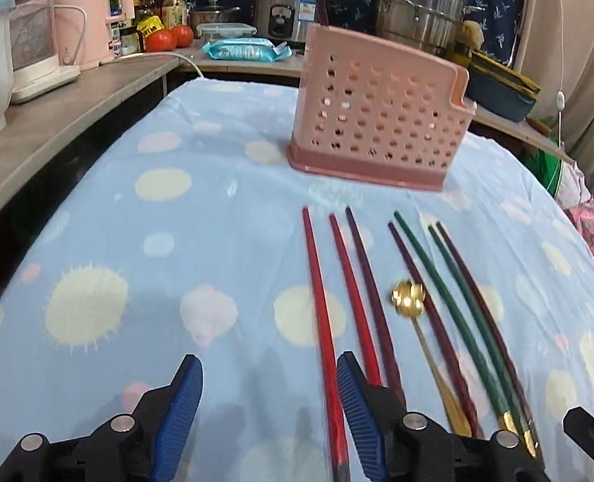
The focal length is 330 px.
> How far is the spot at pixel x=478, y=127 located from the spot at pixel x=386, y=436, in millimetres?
The 3D distance between the spot at pixel x=478, y=127 and the spot at pixel x=386, y=436 comes to 884 mm.
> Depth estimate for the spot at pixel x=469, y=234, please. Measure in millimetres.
From the viewpoint of this photo, the spot at pixel x=469, y=234 is 301 mm away.
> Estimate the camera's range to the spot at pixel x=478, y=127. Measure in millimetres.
The camera is separated from the spot at pixel x=478, y=127 by 736 mm.
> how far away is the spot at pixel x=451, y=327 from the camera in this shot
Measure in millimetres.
The image puts the spot at pixel x=451, y=327 at a depth of 214 mm.
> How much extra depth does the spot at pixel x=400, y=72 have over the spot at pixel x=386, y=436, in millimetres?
In this image, the spot at pixel x=400, y=72 is behind the spot at pixel x=386, y=436 by roughly 190 mm.
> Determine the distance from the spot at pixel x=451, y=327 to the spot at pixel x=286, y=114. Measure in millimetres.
Going straight from the spot at pixel x=451, y=327 to the spot at pixel x=286, y=114 covers 354 mm.
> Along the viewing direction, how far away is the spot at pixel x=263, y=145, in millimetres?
Along the camera's viewing axis, the spot at pixel x=263, y=145 is 354 mm out.
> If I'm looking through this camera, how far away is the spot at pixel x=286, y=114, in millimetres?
In camera coordinates, the spot at pixel x=286, y=114 has a depth of 442 mm.
